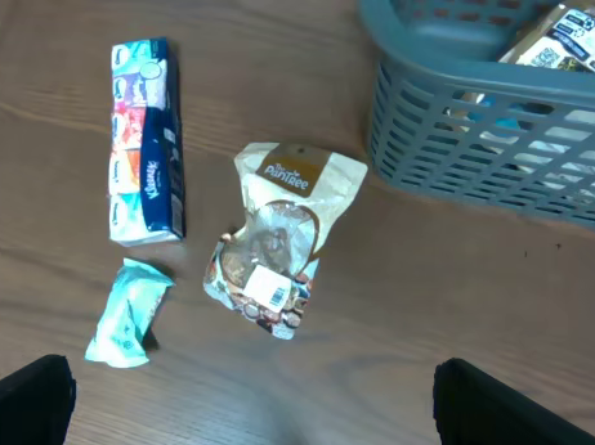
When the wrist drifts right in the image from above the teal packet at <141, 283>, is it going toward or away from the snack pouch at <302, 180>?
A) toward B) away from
A
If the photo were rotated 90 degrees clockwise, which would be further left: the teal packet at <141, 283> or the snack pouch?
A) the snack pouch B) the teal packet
B
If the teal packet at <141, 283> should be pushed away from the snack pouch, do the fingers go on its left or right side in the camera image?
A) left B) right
B
